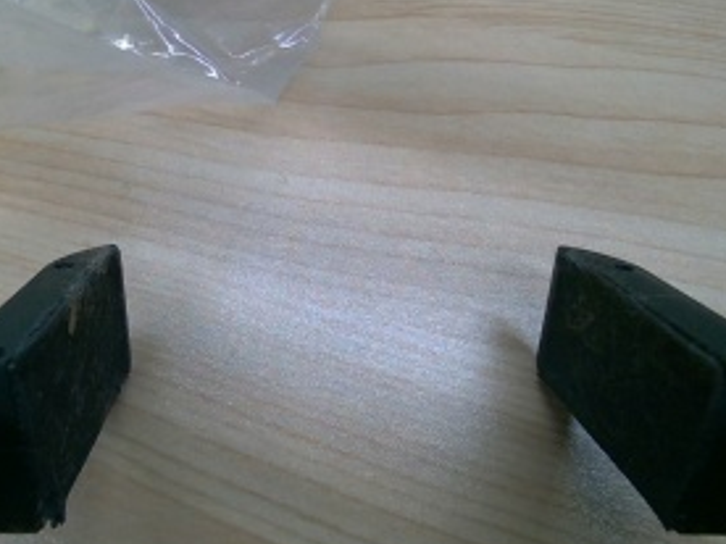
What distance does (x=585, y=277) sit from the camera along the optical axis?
86mm

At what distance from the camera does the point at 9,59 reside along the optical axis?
5.09 inches

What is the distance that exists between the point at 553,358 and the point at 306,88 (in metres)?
0.081

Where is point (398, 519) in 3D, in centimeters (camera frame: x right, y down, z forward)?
(0.5, 4.1, 9.6)

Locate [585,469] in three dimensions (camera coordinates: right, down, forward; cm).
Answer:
(3.7, 3.4, 10.4)

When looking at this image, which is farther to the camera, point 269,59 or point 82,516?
point 269,59

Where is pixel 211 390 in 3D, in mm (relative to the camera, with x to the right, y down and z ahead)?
(-27, 21, 101)

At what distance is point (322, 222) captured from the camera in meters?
0.119

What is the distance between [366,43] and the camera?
0.472 ft

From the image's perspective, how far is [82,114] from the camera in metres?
0.124

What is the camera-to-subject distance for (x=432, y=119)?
0.443 feet

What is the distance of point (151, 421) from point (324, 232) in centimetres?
5.0

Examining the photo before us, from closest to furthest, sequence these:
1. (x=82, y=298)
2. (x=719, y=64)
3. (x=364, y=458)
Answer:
(x=82, y=298)
(x=364, y=458)
(x=719, y=64)

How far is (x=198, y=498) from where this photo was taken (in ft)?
0.303

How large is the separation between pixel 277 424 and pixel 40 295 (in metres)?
0.047

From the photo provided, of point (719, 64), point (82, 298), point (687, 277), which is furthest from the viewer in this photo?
point (719, 64)

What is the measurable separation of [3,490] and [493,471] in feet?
0.247

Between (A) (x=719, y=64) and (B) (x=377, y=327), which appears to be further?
(A) (x=719, y=64)

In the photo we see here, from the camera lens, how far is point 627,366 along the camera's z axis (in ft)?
0.258

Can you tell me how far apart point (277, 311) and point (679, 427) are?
6.6 centimetres

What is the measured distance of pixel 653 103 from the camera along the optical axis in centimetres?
14.5

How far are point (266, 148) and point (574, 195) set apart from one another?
0.222 feet

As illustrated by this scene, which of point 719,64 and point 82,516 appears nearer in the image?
point 82,516
